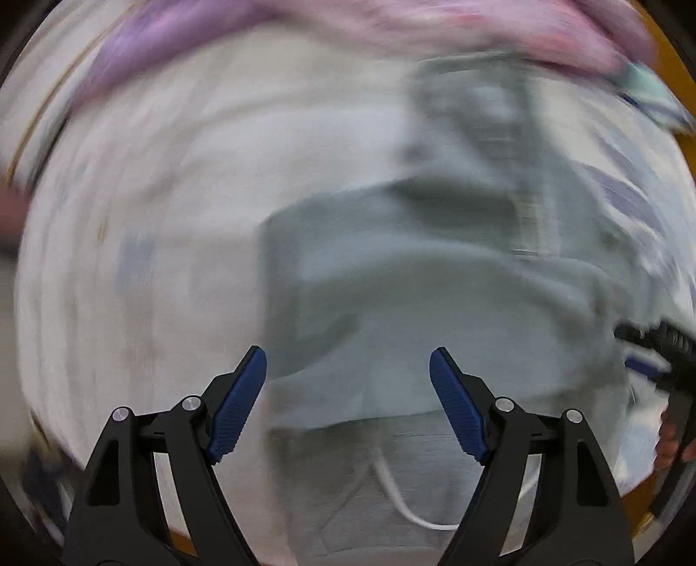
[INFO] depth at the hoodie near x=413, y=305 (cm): 22
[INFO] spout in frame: no
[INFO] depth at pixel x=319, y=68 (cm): 28
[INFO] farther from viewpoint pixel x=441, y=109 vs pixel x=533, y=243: pixel x=441, y=109
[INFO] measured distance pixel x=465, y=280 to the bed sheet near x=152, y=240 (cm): 34
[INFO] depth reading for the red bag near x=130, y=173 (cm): no red bag visible
